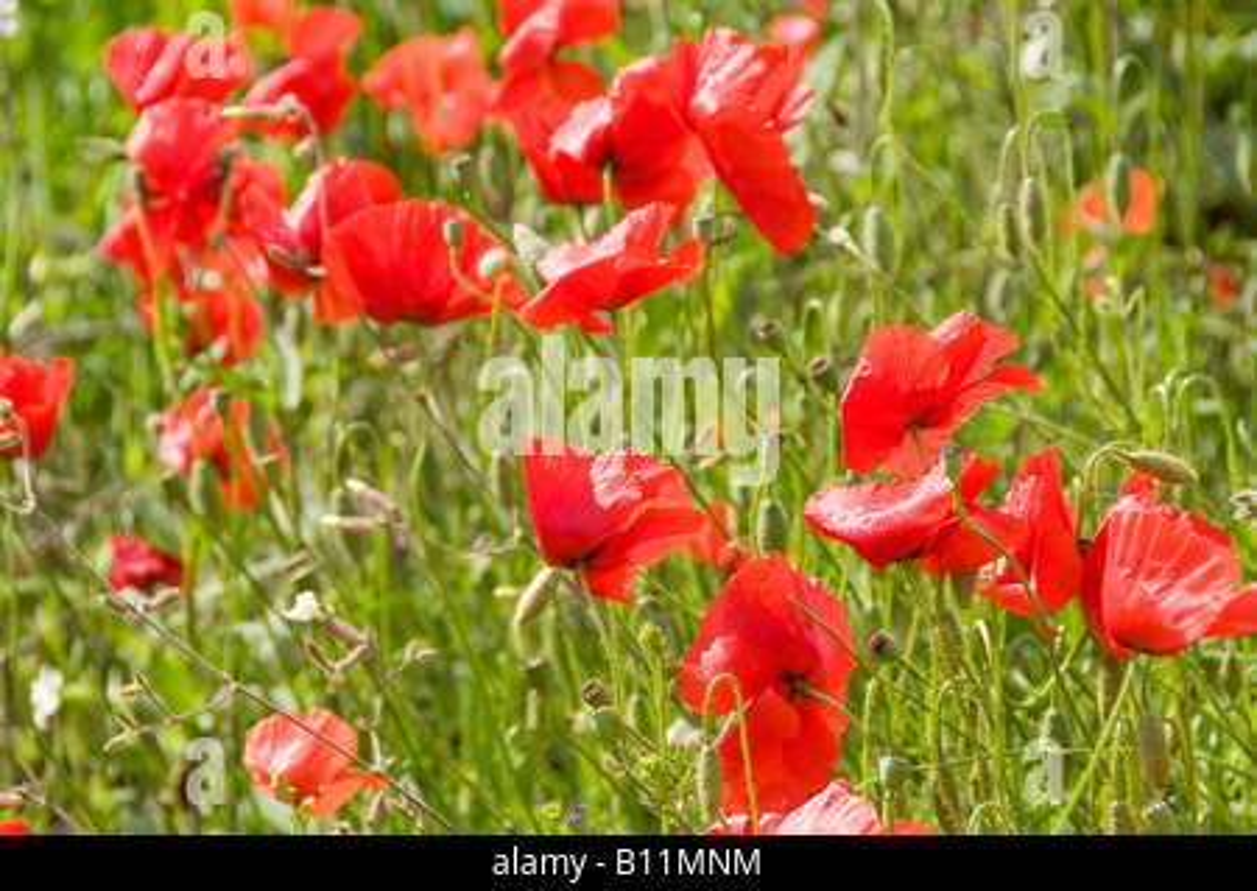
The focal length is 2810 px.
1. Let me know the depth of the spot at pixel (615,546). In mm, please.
Approx. 773 millimetres
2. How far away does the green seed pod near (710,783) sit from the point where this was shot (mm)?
Approx. 714 millimetres
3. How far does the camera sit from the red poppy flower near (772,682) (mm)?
Approx. 764 millimetres
